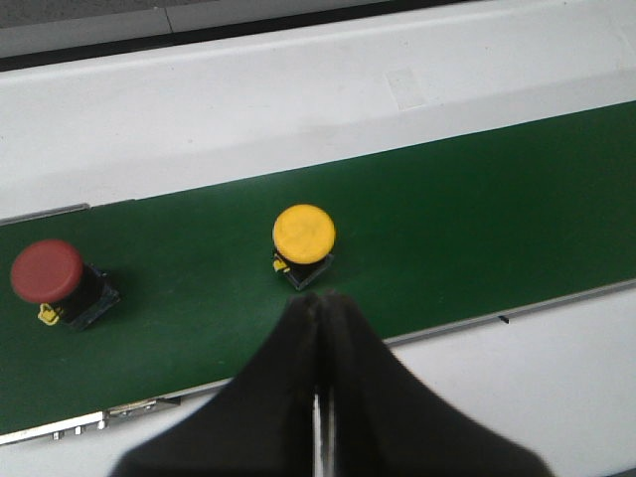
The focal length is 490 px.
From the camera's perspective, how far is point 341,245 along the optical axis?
36.7 cm

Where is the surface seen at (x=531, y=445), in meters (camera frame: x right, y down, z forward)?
(0.167, 0.180, 0.386)

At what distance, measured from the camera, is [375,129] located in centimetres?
48.6

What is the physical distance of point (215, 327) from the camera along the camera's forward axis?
1.121ft

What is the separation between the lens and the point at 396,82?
50.9cm

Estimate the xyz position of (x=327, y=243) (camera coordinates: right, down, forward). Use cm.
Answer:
(0.5, 1.6, 29.0)

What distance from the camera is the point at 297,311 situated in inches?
4.23

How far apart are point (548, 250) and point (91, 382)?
33.8 cm

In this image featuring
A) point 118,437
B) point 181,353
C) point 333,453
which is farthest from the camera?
point 118,437

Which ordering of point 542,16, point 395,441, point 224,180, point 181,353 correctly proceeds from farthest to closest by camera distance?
point 542,16 > point 224,180 > point 181,353 > point 395,441

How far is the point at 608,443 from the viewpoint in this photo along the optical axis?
1.272 ft

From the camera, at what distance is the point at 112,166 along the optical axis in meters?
0.458

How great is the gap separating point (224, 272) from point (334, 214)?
94 millimetres

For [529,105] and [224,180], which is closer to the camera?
[224,180]

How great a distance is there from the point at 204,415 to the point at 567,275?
360 mm

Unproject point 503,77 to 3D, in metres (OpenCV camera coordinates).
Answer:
(0.194, -0.147, 0.516)

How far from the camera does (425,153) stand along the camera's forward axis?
0.399 metres

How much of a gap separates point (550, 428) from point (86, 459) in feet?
1.180

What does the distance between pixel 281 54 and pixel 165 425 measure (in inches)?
14.52

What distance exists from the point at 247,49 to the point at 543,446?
0.456 m

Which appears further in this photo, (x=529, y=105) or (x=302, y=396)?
(x=529, y=105)

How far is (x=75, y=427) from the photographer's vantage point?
318 millimetres

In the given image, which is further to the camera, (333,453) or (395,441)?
(333,453)
